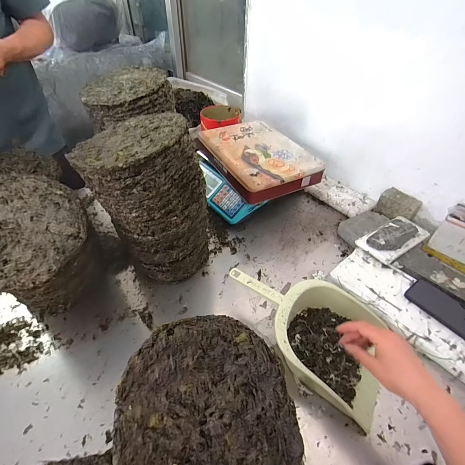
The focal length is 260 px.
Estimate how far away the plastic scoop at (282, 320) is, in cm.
55.9
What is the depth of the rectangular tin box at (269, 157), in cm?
88.4
